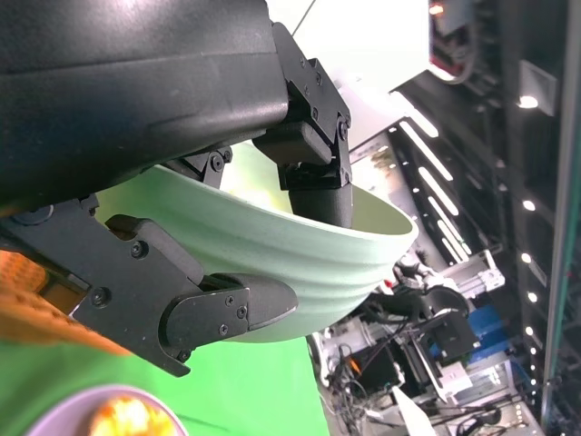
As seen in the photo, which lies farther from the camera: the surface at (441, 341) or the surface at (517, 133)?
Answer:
The surface at (517, 133)
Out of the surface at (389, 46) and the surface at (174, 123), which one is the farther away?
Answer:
The surface at (389, 46)
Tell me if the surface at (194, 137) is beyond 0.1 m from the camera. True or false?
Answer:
False
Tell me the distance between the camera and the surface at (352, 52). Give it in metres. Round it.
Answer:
2.1 m
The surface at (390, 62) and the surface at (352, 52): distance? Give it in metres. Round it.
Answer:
0.3 m
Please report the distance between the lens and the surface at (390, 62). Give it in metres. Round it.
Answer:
2.3 m
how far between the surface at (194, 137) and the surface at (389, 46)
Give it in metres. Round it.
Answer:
2.4 m
